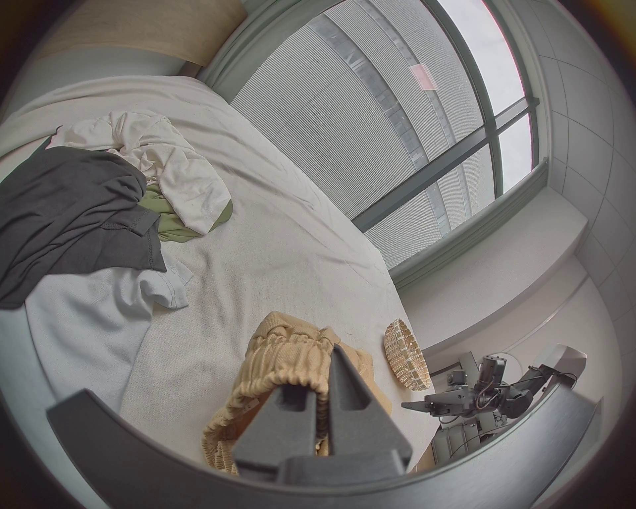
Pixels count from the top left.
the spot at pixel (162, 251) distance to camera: 17.9 cm
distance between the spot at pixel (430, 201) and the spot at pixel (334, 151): 95.9 cm
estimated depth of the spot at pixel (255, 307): 26.0 cm
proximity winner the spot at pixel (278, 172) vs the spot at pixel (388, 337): The spot at pixel (388, 337)
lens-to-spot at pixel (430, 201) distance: 133.6 cm
